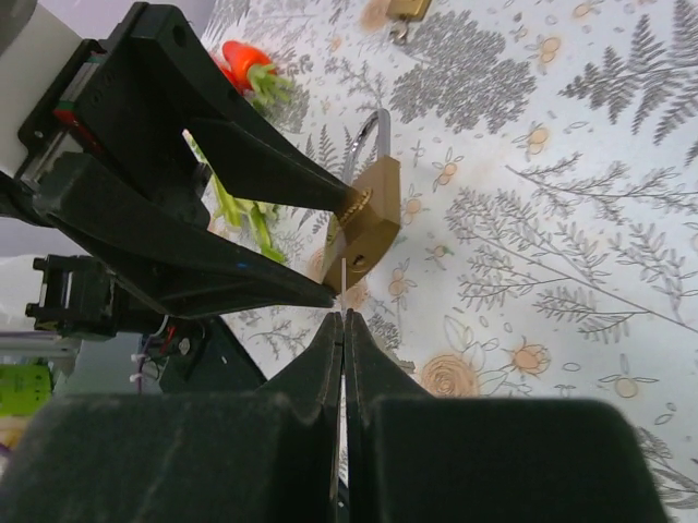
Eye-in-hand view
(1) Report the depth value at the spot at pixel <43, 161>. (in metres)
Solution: 0.142 m
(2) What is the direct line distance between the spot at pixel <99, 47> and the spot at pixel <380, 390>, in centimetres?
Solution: 16.4 cm
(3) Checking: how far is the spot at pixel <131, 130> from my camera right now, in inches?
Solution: 6.5 in
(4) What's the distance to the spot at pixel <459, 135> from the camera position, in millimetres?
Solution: 298 mm
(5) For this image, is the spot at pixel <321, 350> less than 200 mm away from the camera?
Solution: yes
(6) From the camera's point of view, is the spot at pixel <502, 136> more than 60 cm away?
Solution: no
